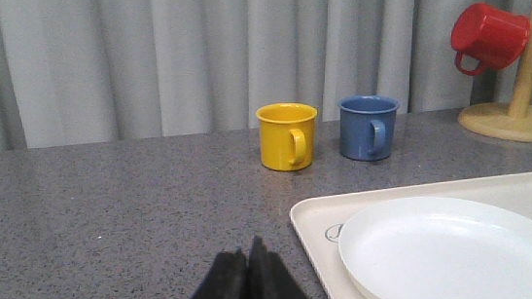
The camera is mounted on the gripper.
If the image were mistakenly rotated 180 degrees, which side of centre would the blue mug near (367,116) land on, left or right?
left
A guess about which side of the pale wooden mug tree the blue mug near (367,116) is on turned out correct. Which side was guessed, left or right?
left
